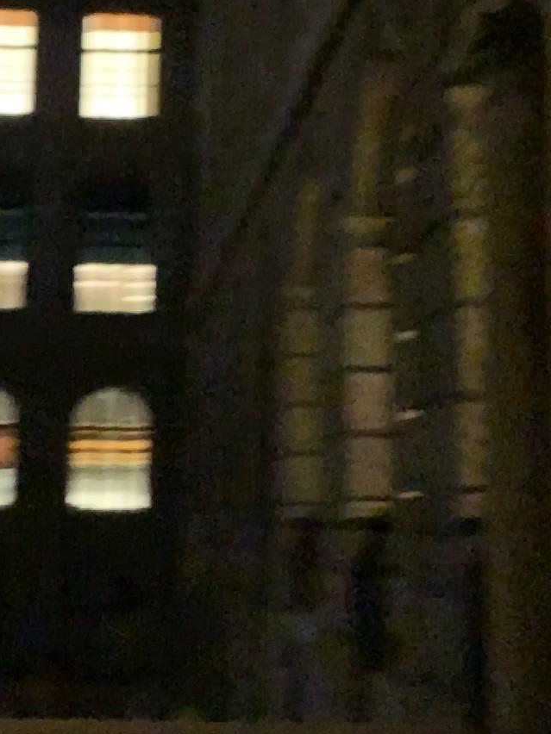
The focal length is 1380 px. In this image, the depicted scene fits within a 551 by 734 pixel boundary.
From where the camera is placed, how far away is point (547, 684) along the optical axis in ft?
13.0

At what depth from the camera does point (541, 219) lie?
144 inches

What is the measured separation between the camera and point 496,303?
4.28 meters

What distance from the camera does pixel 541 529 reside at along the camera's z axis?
391 centimetres
